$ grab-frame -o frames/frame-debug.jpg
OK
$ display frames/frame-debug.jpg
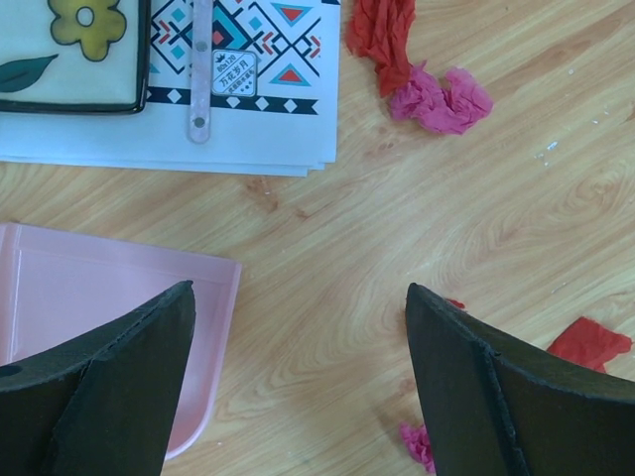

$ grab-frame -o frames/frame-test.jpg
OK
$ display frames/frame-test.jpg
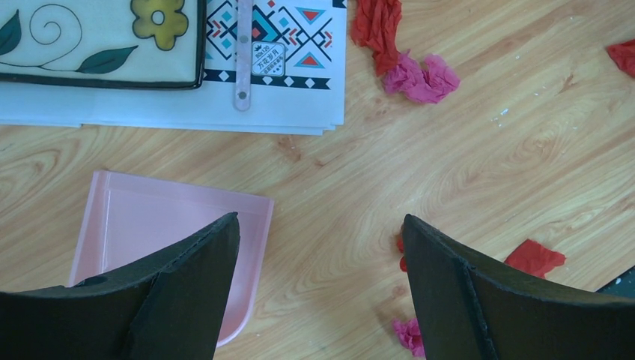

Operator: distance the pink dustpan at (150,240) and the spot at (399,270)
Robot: 222 millimetres
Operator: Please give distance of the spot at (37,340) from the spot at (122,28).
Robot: 271 millimetres
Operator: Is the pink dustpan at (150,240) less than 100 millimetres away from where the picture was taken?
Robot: No
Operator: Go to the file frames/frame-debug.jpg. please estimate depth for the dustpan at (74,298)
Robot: 262 millimetres
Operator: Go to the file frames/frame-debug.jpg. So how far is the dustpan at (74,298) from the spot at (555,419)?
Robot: 273 millimetres
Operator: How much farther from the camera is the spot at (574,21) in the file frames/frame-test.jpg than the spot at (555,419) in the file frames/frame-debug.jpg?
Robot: 250 millimetres
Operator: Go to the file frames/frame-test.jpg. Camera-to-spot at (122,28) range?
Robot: 249 millimetres
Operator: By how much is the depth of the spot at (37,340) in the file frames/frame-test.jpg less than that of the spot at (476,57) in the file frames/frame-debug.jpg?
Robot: 248 millimetres
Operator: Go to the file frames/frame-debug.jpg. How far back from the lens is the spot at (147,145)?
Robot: 262 millimetres
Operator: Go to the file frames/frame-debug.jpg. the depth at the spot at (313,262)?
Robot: 285 millimetres
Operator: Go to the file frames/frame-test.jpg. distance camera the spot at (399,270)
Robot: 302 millimetres
